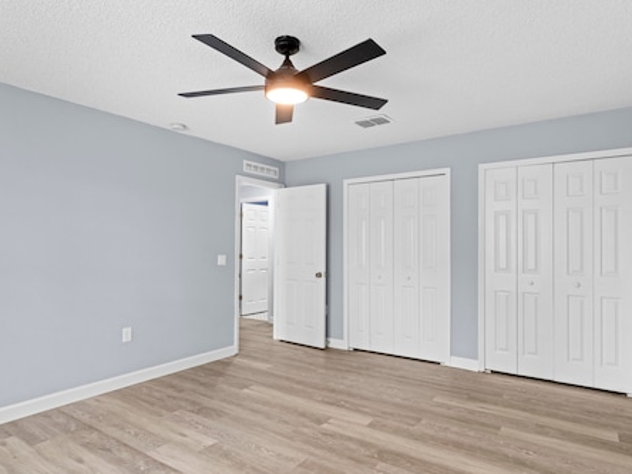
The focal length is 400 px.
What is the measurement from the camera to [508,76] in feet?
9.74

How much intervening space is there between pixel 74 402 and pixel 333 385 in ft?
7.36

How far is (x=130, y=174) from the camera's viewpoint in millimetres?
3840

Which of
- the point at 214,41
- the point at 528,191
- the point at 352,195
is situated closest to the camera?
the point at 214,41

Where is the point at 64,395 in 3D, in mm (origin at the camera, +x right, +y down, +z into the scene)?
(-2084, 1316, 3240)

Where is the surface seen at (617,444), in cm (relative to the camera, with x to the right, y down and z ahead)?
(199, 138, 260)

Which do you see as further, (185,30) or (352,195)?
(352,195)

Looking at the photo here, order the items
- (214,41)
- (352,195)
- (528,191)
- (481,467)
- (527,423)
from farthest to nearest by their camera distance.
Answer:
1. (352,195)
2. (528,191)
3. (527,423)
4. (481,467)
5. (214,41)

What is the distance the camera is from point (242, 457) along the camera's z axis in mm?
2400

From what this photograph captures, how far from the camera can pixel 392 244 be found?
4824 mm

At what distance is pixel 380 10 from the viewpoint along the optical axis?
2.16 m

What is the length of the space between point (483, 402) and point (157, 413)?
2664mm

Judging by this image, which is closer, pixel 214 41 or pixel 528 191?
pixel 214 41

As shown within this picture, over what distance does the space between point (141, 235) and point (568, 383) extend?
4.33 metres

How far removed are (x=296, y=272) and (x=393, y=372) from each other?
1.92 metres

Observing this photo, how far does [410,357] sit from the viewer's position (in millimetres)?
4642

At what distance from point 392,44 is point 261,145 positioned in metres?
2.60

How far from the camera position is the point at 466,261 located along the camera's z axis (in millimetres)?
4306

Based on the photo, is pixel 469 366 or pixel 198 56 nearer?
pixel 198 56

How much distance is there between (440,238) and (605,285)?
155cm

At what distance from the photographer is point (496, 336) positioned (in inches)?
161

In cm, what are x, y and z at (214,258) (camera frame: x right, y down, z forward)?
(-118, 26, 462)

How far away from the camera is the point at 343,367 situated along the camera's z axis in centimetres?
430
